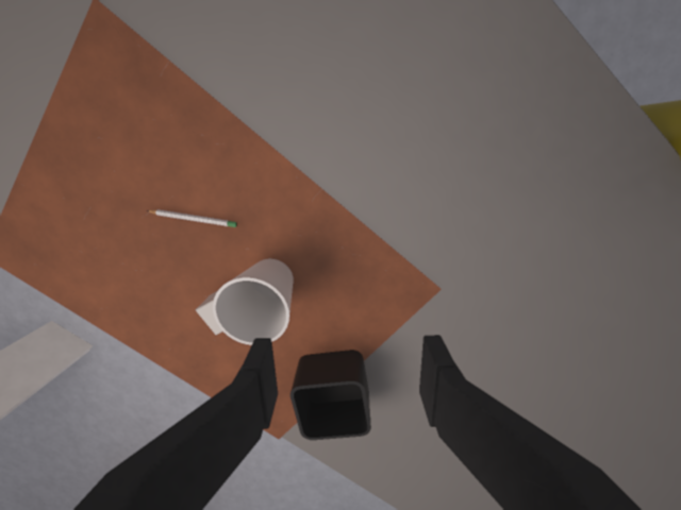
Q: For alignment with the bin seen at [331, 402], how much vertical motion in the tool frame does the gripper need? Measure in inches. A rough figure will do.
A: 12 in down.
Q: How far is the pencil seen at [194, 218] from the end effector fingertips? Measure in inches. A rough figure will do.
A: About 14 in.
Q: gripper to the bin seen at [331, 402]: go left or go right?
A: Left.
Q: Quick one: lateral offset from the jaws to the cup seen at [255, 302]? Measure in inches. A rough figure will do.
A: 5 in to the left.
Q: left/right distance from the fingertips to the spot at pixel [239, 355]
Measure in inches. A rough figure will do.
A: 6 in to the left.
